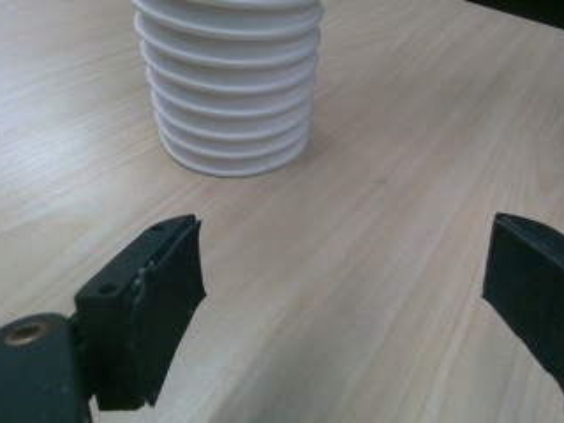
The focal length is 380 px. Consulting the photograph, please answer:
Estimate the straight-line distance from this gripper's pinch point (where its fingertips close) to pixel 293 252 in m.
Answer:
0.064

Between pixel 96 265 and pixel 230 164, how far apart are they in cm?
7.7

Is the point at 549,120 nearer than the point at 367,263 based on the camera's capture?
No

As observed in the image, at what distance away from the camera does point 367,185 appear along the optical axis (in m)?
0.209

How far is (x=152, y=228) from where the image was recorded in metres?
0.092

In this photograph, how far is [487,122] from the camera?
26.5 cm

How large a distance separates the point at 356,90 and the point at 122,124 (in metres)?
0.163

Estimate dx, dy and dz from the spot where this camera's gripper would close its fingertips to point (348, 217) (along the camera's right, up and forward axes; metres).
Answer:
(0.016, 0.004, 0.078)

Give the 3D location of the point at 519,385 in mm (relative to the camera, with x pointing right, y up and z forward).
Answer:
(89, -65, 137)

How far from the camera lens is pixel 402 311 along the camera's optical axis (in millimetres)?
156

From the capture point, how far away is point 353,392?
0.437 ft

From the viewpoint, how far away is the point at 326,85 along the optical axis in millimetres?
284

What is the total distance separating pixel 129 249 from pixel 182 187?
121 mm

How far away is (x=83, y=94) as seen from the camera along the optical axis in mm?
253

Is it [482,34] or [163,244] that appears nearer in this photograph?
[163,244]

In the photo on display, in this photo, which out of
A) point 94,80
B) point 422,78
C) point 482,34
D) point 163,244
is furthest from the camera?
point 482,34

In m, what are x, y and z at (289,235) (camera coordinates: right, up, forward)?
(0.004, -0.011, 0.181)

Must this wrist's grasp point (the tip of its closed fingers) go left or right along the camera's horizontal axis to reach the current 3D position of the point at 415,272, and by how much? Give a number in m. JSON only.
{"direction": "right", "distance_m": 0.043}

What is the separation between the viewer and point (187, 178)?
204 millimetres

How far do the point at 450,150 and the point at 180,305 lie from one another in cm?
20.7

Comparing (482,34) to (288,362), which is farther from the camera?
(482,34)

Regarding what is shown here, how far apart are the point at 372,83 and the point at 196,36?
172 mm

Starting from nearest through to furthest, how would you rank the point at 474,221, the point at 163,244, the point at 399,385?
the point at 163,244 < the point at 399,385 < the point at 474,221

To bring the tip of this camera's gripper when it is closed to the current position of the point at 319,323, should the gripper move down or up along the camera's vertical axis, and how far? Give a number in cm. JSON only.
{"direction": "down", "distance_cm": 3.7}

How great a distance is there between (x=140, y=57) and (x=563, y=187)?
0.304 meters

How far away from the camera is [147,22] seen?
0.545ft

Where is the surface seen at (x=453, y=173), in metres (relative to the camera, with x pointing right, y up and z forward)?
(0.103, 0.023, 0.222)
